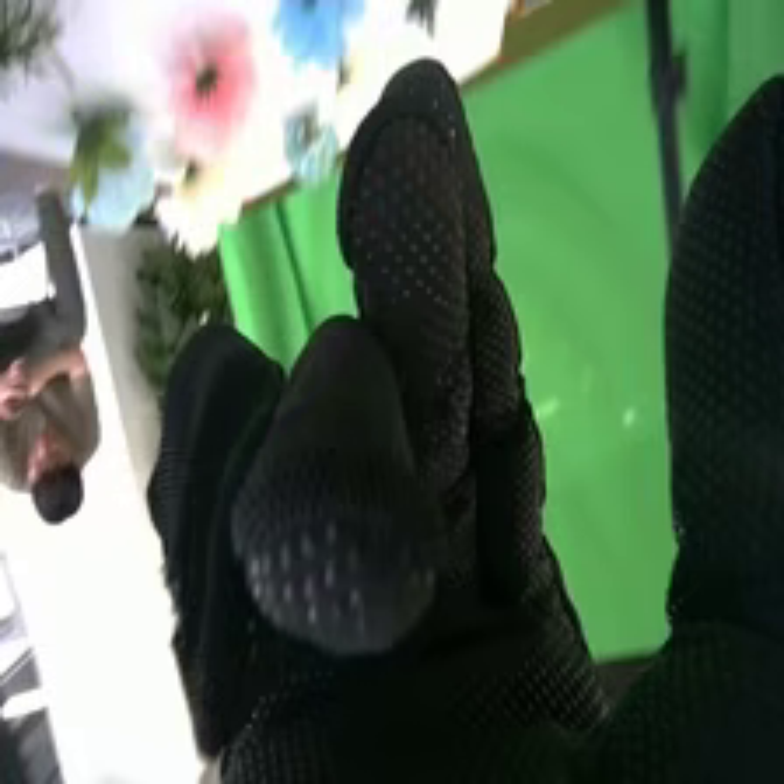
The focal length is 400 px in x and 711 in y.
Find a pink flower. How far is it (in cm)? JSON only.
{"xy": [215, 68], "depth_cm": 22.0}
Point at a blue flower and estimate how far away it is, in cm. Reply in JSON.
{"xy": [120, 194], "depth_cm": 22.7}
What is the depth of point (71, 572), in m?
2.717
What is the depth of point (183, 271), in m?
2.761
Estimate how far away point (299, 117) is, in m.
0.330
